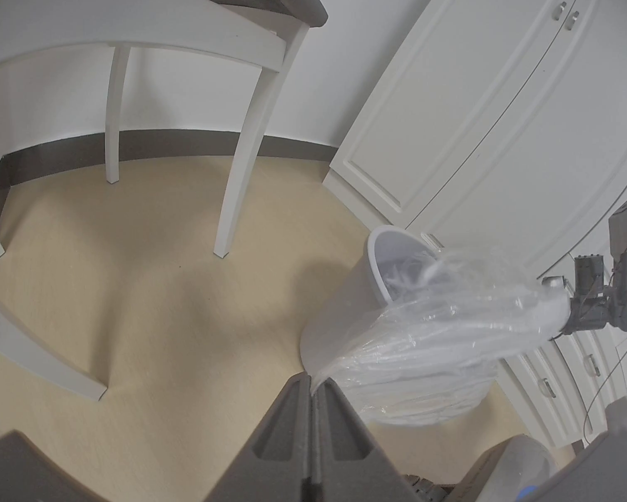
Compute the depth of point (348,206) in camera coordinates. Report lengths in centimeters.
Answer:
86.8 centimeters
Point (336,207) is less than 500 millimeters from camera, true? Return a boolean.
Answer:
false
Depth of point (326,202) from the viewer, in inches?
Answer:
32.3 inches
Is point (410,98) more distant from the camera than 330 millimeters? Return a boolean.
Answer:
true
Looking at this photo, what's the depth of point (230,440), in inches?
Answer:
8.8 inches
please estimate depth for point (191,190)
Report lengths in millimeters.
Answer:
531 millimeters
